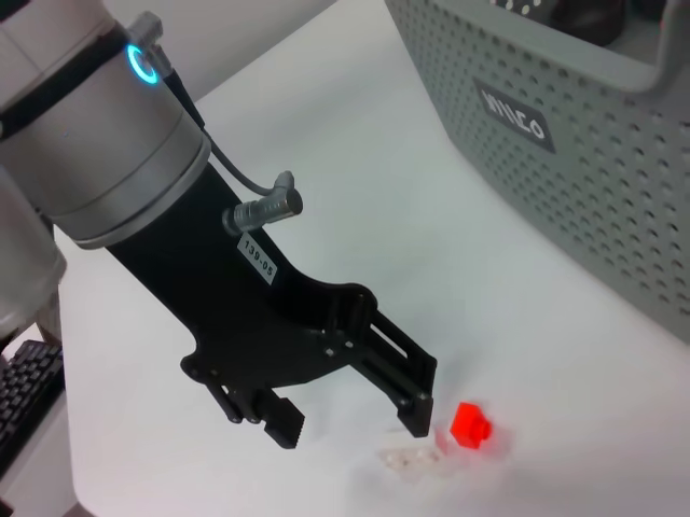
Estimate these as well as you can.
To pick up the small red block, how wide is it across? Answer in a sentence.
The real width of the small red block is roughly 1.7 centimeters.
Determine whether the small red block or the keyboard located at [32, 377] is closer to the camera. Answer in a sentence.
For the small red block versus the keyboard located at [32, 377], closer to the camera is the small red block.
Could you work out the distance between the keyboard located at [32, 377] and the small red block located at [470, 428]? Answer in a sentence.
A straight line from the keyboard located at [32, 377] to the small red block located at [470, 428] would be 69.8 centimeters long.
